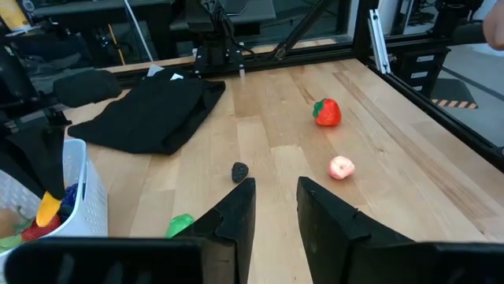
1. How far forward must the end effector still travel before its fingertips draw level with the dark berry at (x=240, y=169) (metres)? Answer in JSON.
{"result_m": 0.214}
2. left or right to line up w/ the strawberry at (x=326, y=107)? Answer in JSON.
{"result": "right"}
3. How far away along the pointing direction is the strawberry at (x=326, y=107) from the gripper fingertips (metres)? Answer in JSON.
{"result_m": 0.309}
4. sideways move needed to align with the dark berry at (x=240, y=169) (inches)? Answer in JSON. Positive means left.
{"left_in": 1.2}
